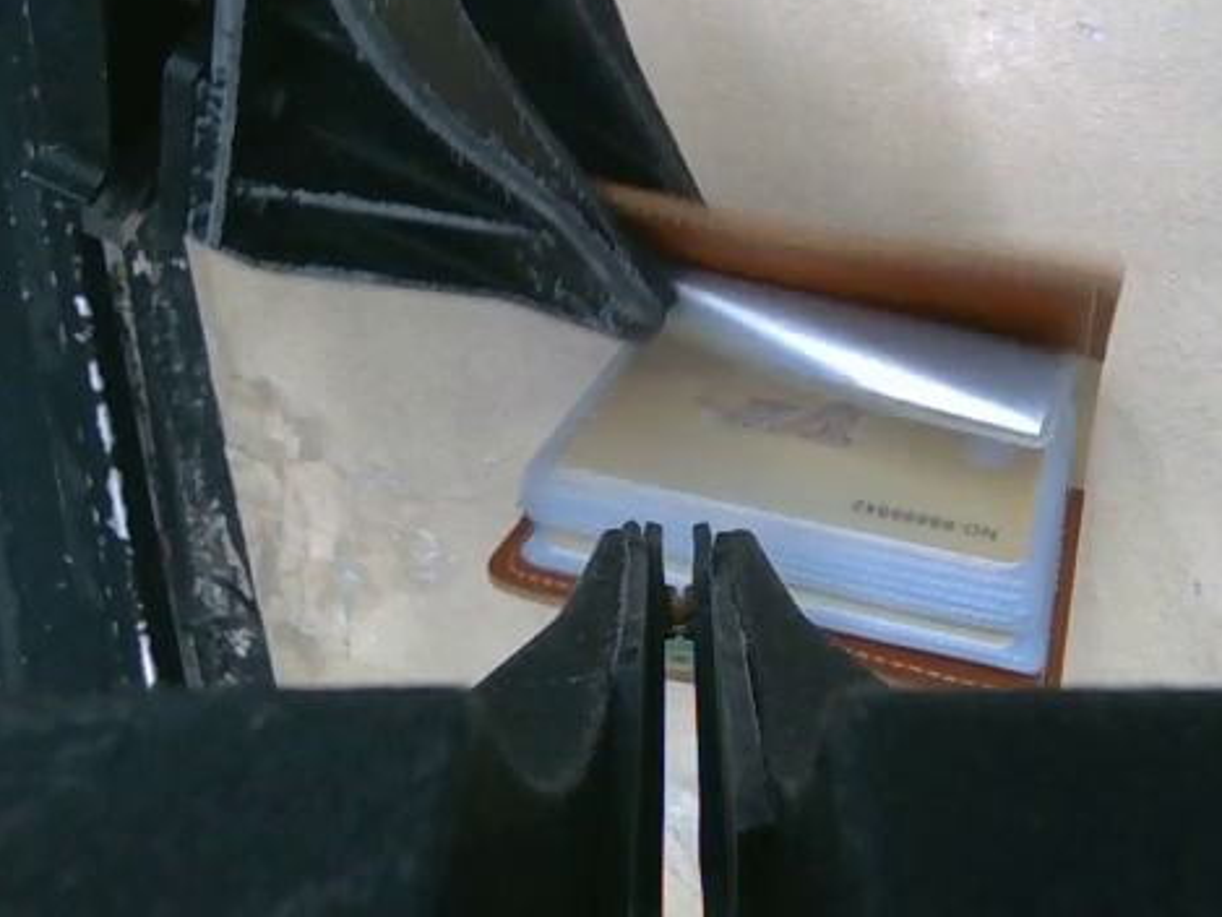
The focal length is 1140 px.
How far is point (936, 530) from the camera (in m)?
0.185
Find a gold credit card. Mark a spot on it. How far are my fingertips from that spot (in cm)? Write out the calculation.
Where the fingertips would meet: pixel (682, 584), depth ~ 14.6 cm
Gold credit card: pixel (699, 428), depth ~ 20.8 cm
Ahead = object depth - fingertip depth = 20.8 - 14.6 = 6.2 cm
Right of the fingertips ~ 0.2 cm
Down from the fingertips ~ -1.3 cm
Total distance = sqrt(ahead**2 + right**2 + down**2) = sqrt(6.2**2 + 0.2**2 + (-1.3)**2) = 6.3 cm
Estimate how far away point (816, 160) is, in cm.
25.8
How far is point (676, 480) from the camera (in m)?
0.198
